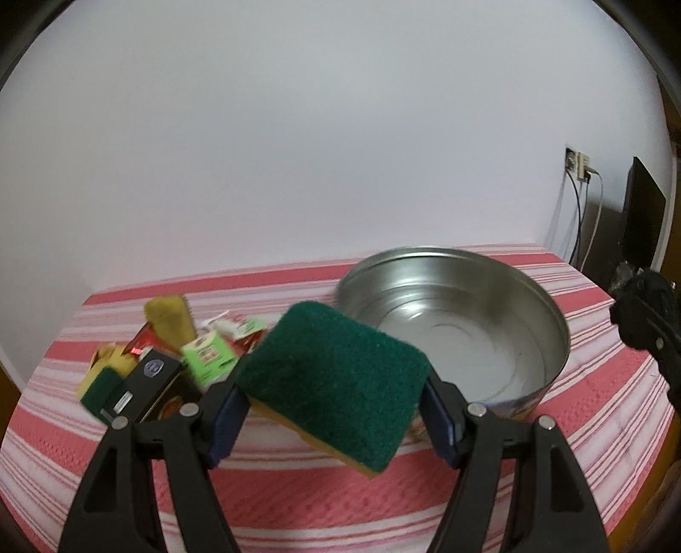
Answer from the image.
Prompt: Where along the depth axis is pixel x=354, y=222, counting from the camera?
[A] 24.0 centimetres [B] 12.3 centimetres [C] 46.8 centimetres
Response: [C]

Prompt: How far is pixel x=502, y=258 from where the picture was taken?
[A] 105.4 centimetres [B] 48.7 centimetres
Response: [B]

Prompt: How far away does pixel x=198, y=303 sit from the point where this was shot?
[A] 62.3 centimetres [B] 176.2 centimetres [C] 104.7 centimetres [D] 37.0 centimetres
Response: [D]

Prompt: How far away from the viewer does pixel x=227, y=199 sit?
[A] 83.8 centimetres [B] 58.0 centimetres [C] 40.1 centimetres [D] 121.1 centimetres
Response: [C]

Prompt: Would you say pixel x=128, y=211 sits under 17 centimetres away from the camera?
[A] No [B] Yes
Response: [A]

Prompt: Estimate how far from the lens pixel x=167, y=486 is.
[A] 24.3 centimetres [B] 13.6 centimetres [C] 7.7 centimetres
Response: [B]

